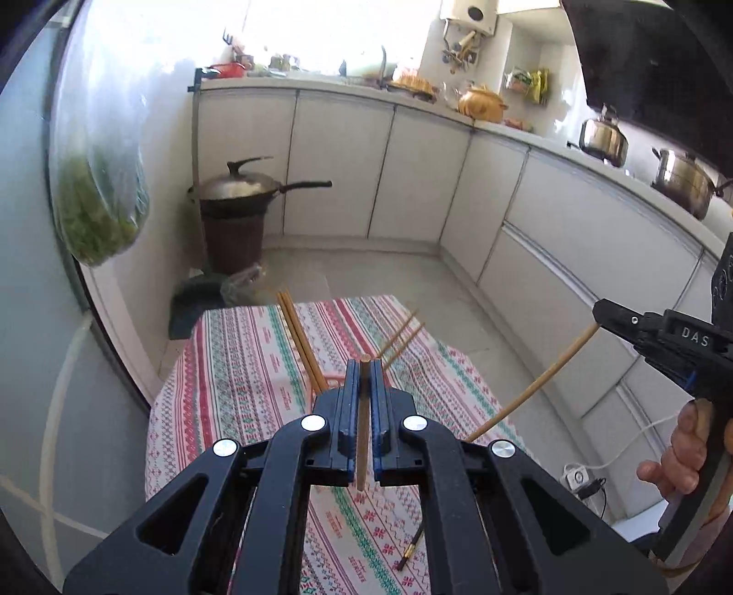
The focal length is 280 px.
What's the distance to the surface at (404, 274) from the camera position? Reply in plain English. The surface at (404, 274) is at a depth of 1307 millimeters.
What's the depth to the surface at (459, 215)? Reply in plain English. From where the picture was taken, the surface at (459, 215) is about 1274 millimeters away.
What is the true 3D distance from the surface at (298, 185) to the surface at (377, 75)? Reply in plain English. Taking depth into account, the surface at (298, 185) and the surface at (377, 75) are 933 millimeters apart.
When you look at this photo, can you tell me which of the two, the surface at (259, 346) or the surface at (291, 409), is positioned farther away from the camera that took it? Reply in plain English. Between the surface at (291, 409) and the surface at (259, 346), the one that lies farther from the camera is the surface at (259, 346).
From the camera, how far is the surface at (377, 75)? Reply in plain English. The surface at (377, 75) appears at a camera distance of 1146 millimeters.
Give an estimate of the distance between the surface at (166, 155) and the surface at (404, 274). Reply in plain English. The 3D distance between the surface at (166, 155) and the surface at (404, 274) comes to 1095 millimeters.
